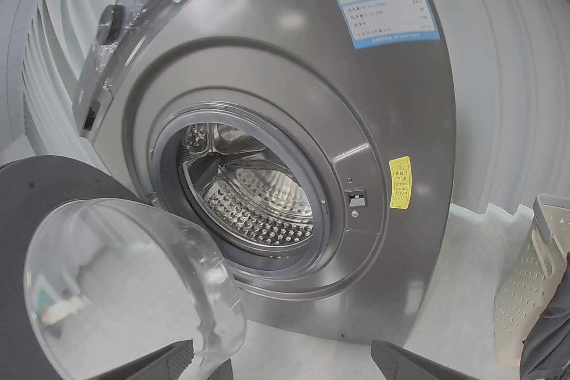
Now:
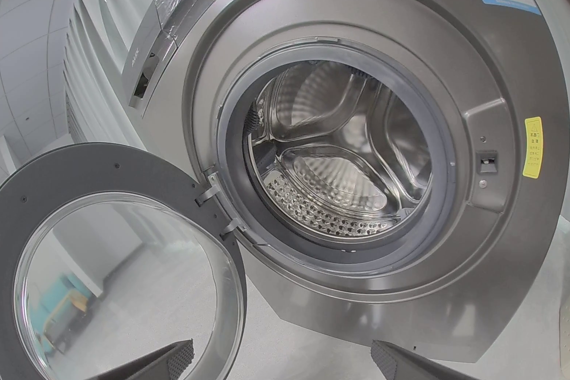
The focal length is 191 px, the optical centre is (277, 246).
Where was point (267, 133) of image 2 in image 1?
[210, 147]
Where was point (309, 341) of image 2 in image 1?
[260, 332]
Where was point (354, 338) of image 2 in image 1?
[296, 329]
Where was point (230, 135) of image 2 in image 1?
[163, 169]
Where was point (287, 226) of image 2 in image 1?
[223, 238]
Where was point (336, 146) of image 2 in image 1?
[270, 161]
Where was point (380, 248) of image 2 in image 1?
[294, 257]
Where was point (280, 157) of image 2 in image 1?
[223, 168]
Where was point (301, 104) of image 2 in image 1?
hidden
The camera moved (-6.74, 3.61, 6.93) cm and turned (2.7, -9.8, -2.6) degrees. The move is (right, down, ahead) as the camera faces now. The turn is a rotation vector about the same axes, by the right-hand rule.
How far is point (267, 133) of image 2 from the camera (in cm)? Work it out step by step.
In image 1: (210, 147)
Lens distortion: too large to triangulate
Depth ≈ 51.5 cm
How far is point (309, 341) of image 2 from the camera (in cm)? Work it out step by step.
In image 1: (260, 332)
Lens distortion: too large to triangulate
Depth ≈ 55.1 cm
